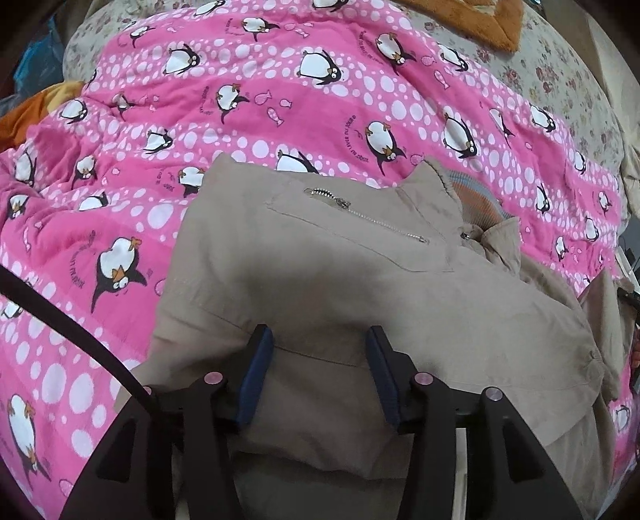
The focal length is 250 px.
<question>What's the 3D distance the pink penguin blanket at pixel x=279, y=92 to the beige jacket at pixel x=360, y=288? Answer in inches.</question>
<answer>about 9.1in</answer>
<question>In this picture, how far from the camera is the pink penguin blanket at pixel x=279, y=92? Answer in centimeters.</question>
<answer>about 21.6cm</answer>
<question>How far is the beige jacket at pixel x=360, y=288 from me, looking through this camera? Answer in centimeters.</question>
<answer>about 12.8cm</answer>
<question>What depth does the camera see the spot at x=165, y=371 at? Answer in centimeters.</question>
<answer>about 8.6cm</answer>
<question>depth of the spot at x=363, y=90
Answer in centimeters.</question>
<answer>about 21.9cm</answer>
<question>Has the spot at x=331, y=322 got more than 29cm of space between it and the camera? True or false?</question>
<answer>false</answer>
